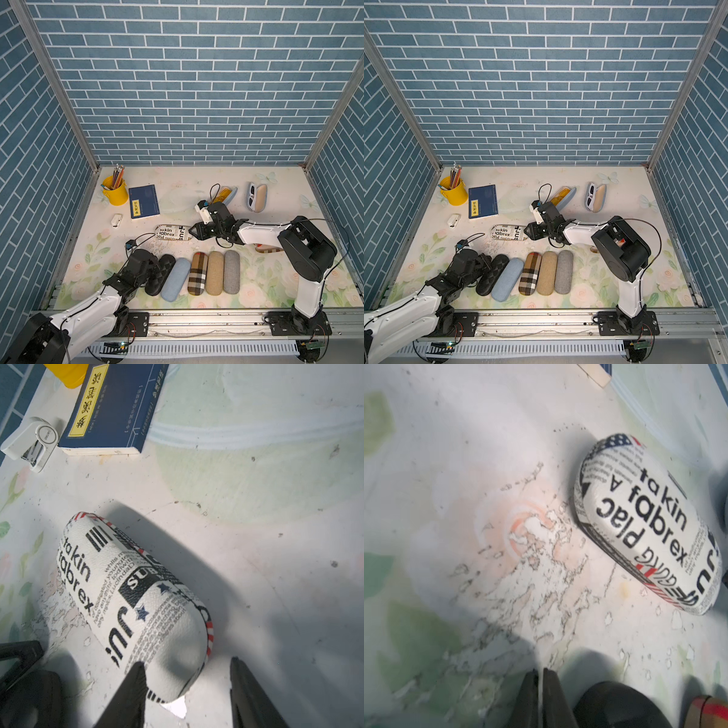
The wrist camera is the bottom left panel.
How should the TCP move, along its own three axes, to reach the white stapler @ [32, 443]?
Answer:
left: 21.4 centimetres, up: 8.7 centimetres, forward: 24.7 centimetres
By how much should the gripper move forward to bring its tips level with the blue book @ [113, 405]?
Answer:
20.6 centimetres
by how far is the blue book @ [113, 405] above or below the gripper axis in the wrist cam image
Answer:
up: 12.2 centimetres
Must the jaws be moved left so they line up with the blue book @ [113, 405]? Answer yes or no.
Answer:
yes
